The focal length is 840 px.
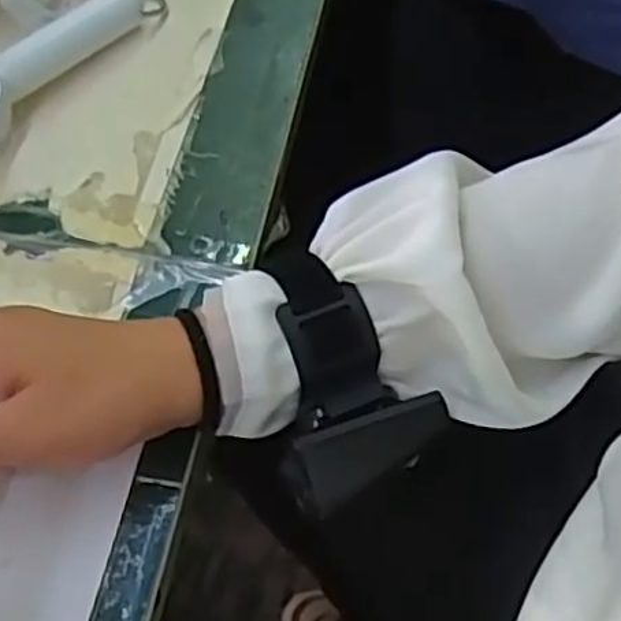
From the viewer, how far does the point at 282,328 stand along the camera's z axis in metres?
0.326

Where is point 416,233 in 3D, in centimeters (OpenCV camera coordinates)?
(4.1, -3.0, 32.1)

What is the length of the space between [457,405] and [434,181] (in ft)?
0.325

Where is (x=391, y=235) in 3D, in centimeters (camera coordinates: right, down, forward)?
(3.2, -3.0, 32.8)

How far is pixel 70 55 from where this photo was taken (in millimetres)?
455

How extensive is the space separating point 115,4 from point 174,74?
2.17 inches

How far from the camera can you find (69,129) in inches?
17.11

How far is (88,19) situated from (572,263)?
297 millimetres

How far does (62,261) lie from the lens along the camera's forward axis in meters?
0.402

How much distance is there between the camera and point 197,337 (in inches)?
12.71

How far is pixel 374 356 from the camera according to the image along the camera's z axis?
1.097 ft

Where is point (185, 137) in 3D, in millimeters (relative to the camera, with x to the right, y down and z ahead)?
(-66, -92, 435)

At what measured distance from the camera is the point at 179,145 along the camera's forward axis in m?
0.431

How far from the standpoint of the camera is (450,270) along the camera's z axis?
31.2 centimetres

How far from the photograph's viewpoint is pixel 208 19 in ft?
1.551
